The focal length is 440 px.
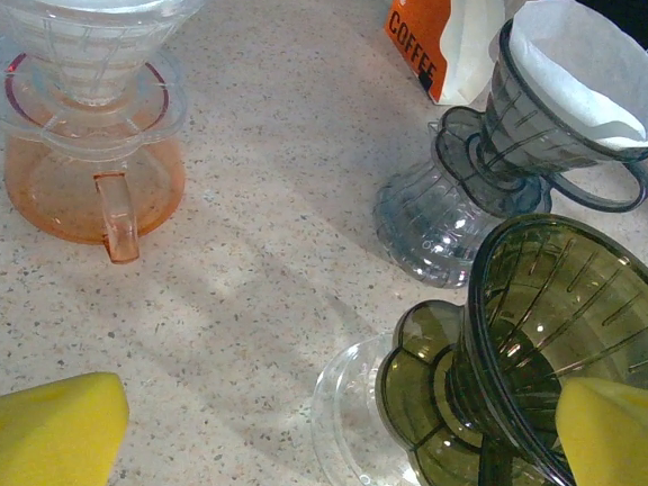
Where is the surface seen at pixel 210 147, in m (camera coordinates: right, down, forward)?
(-0.089, -0.075, 0.346)

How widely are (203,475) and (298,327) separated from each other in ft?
0.34

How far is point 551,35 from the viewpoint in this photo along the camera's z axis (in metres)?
0.24

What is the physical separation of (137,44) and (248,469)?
0.22 meters

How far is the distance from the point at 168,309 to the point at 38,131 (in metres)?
0.12

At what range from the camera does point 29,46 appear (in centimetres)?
16.6

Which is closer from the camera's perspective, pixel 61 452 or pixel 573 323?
pixel 61 452

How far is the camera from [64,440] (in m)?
0.08

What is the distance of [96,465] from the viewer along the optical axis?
85 millimetres

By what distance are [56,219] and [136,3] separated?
168 mm

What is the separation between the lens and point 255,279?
0.995 ft

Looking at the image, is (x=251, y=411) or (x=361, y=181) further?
(x=361, y=181)

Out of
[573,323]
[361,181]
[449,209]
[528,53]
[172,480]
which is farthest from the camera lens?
[361,181]

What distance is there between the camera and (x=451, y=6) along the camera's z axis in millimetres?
416

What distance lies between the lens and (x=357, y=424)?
10.85 inches

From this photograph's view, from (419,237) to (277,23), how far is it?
0.29 metres

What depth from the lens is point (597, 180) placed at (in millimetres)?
513

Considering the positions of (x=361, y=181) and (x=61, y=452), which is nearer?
(x=61, y=452)

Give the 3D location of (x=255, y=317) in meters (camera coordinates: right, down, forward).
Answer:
(-0.045, 0.049, 0.290)

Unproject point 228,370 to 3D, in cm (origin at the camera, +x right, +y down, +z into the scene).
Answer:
(-5.8, 7.8, 26.8)

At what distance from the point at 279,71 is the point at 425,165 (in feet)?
0.62

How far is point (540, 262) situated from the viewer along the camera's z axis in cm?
17.7

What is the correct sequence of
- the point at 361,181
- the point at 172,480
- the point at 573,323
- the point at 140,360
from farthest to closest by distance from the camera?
the point at 361,181, the point at 140,360, the point at 172,480, the point at 573,323
